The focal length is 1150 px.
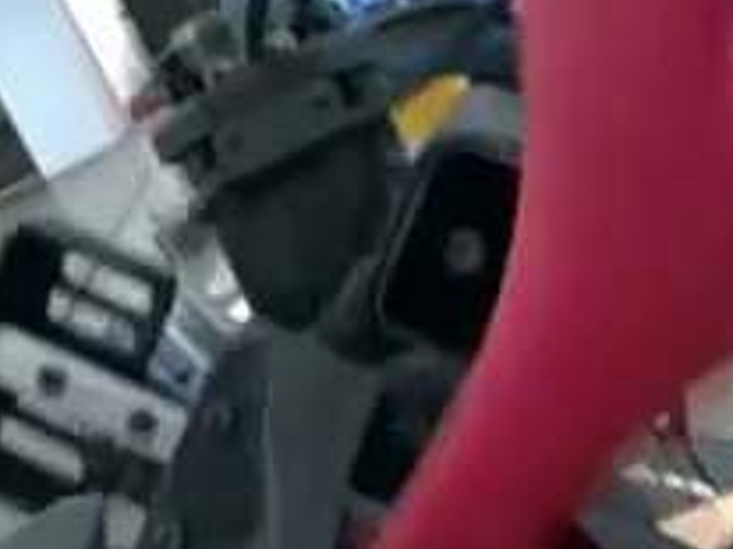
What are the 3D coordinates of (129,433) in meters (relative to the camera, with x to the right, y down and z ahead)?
(-0.049, 0.033, 0.232)

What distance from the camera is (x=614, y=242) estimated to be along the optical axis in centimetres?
10.3

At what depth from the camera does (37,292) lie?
0.23 meters

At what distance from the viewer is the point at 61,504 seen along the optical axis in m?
0.10

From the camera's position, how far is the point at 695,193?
10.2 centimetres

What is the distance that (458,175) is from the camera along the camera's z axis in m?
0.23

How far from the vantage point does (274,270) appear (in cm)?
29.7

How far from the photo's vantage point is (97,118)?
528.8 centimetres

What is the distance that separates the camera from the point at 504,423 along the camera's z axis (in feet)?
0.36

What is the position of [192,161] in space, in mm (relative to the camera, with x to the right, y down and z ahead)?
(-47, -30, 306)

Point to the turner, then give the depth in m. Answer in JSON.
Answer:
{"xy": [501, 515], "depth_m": 0.110}

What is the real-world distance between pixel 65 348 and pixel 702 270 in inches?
6.21
